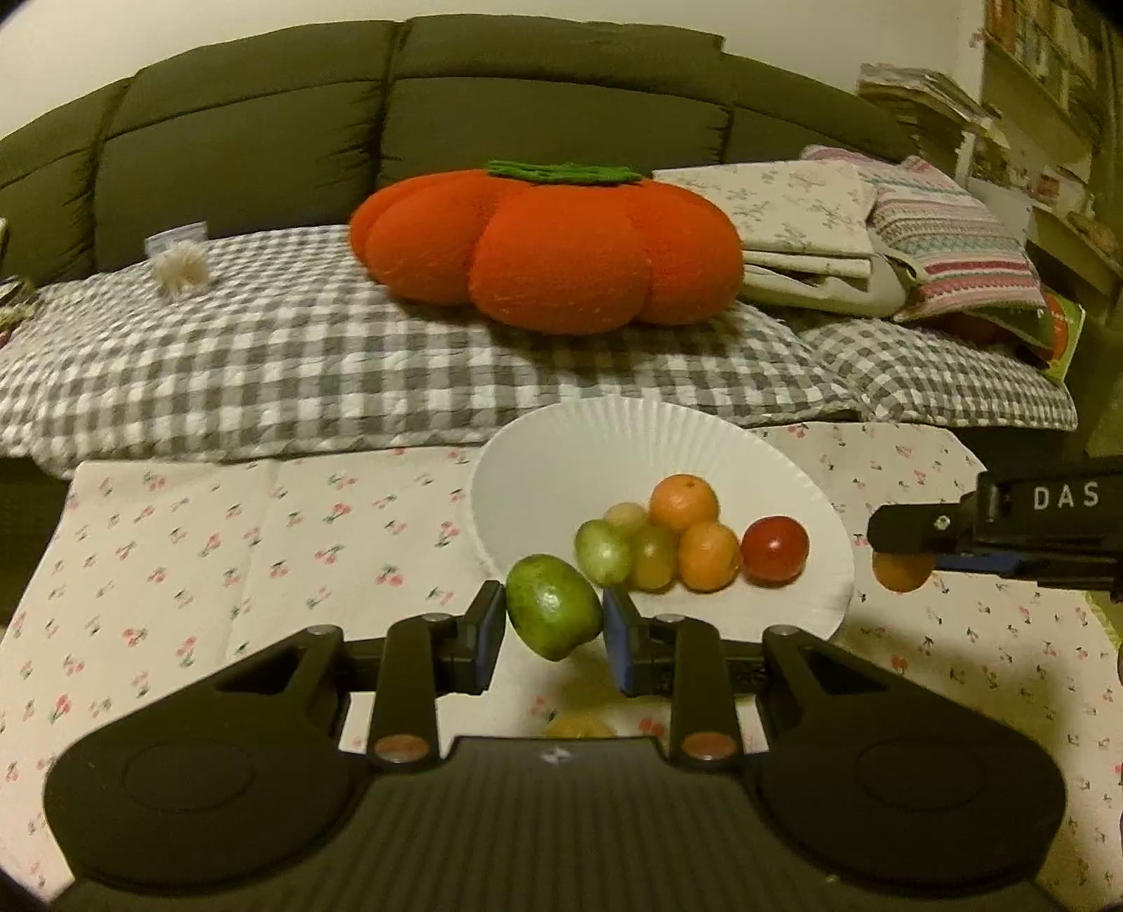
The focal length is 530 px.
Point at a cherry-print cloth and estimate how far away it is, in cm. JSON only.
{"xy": [169, 571], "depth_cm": 24.1}
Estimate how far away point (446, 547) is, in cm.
27.7
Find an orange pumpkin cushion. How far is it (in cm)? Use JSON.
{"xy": [567, 248], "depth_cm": 32.6}
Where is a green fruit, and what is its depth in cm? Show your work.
Location: (555, 615)
Edge pixels: (522, 559), (578, 645)
Apparent size = sqrt((578 - 522)^2 + (645 - 559)^2) = 103 px
Real size: about 3.0 cm
Depth = focal length * real size / apparent size = 530 * 3.0 / 103 = 15.4 cm
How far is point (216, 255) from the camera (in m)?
0.561
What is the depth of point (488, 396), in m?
0.350
